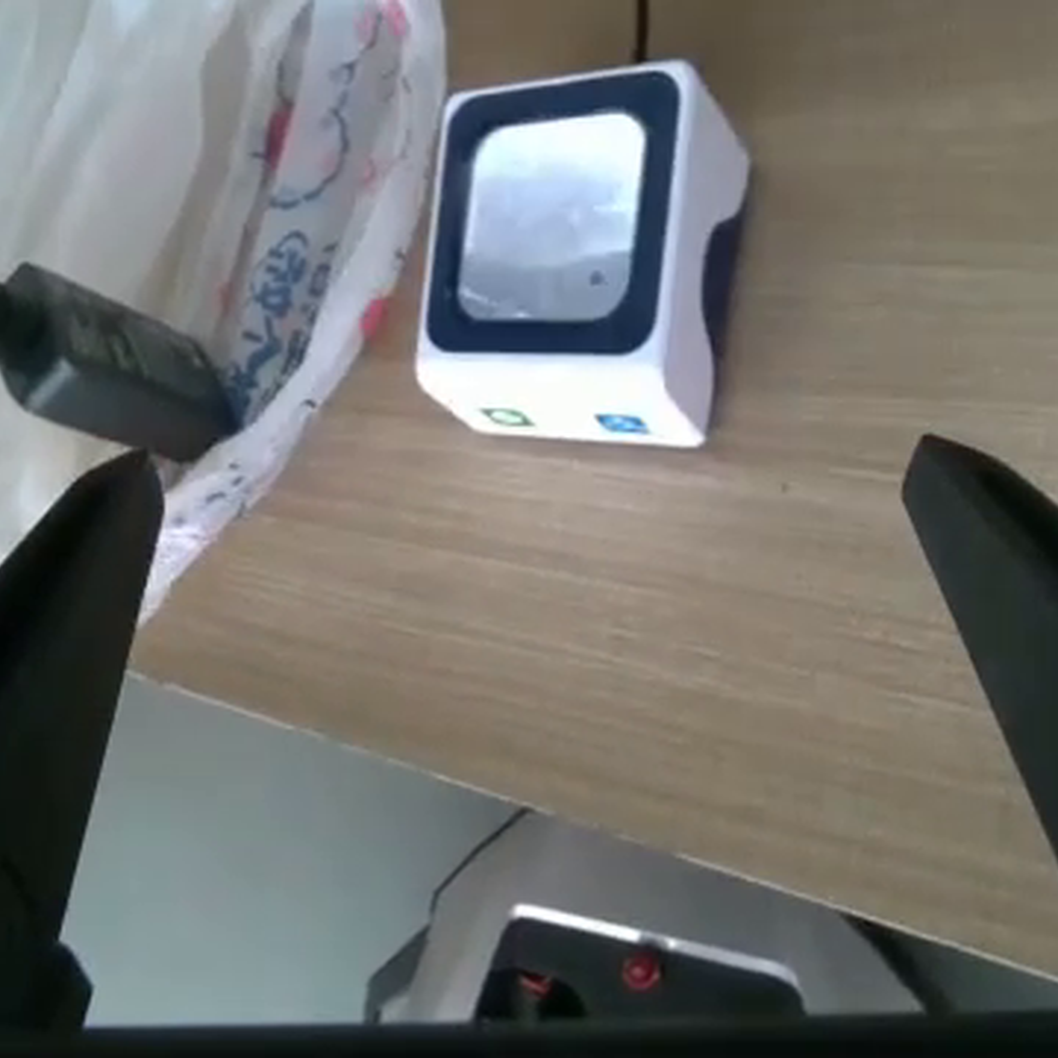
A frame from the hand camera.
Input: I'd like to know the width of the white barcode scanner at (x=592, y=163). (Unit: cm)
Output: 10.6 cm
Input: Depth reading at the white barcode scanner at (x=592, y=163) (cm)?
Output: 31.3 cm
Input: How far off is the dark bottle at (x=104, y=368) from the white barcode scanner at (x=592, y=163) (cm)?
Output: 21.2 cm
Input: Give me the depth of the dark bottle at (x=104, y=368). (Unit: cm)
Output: 39.3 cm
